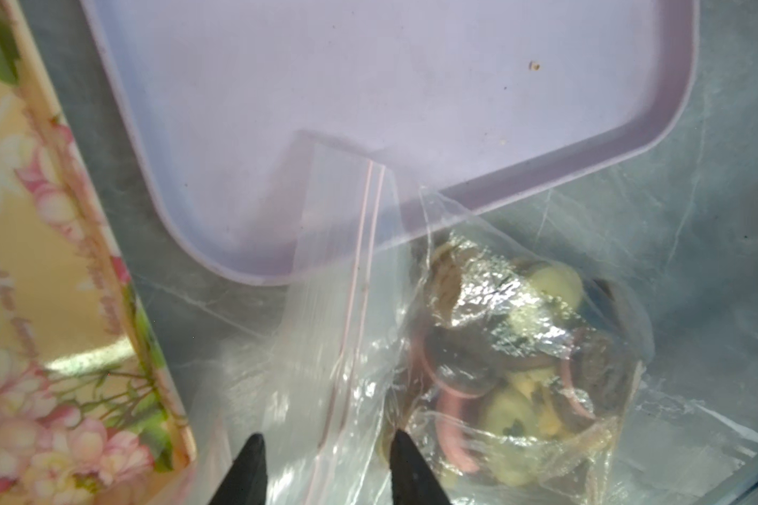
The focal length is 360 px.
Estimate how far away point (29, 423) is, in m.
0.11
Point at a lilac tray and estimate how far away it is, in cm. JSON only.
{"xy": [487, 60], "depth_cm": 13.5}
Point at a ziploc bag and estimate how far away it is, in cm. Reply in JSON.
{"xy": [444, 336], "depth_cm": 14.0}
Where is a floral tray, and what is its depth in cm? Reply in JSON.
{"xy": [8, 434], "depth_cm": 10.8}
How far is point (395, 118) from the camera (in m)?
0.13
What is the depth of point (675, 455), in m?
0.22
